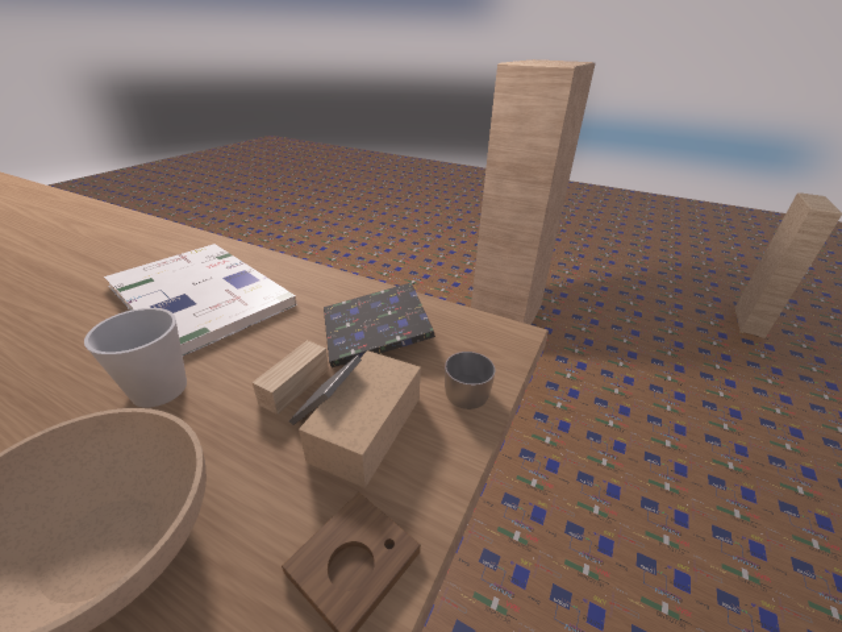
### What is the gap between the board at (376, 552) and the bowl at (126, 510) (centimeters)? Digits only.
6.3

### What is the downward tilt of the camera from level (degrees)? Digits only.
34

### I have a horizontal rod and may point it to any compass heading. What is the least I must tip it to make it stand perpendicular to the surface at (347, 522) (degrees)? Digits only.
90

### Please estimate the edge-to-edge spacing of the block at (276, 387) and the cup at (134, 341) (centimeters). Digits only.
7.9

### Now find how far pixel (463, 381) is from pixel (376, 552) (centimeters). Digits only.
19.5

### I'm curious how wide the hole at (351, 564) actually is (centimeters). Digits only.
3.2

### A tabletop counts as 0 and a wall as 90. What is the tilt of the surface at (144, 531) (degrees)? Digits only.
0

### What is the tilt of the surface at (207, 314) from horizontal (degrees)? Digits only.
0

